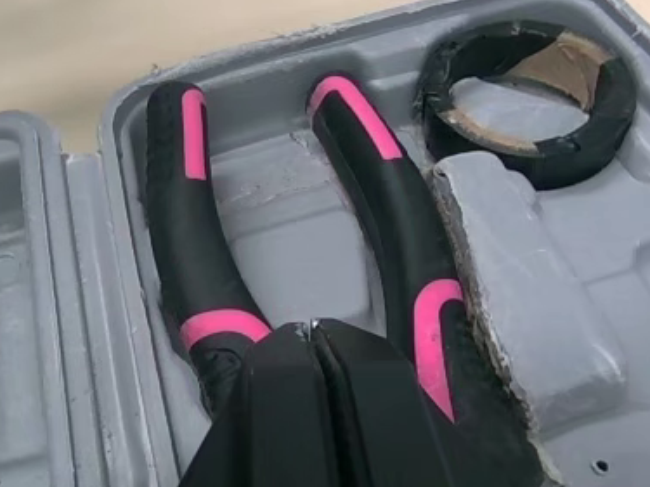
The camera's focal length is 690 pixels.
open gripper how much for the black tape roll at [536, 52] in cm? No need to be exact. Answer in JSON.
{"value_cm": 4}

Estimate how far from the lens the black tape roll at [536, 52] is. In cm, please. No need to be exact. Answer in JSON.
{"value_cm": 15}

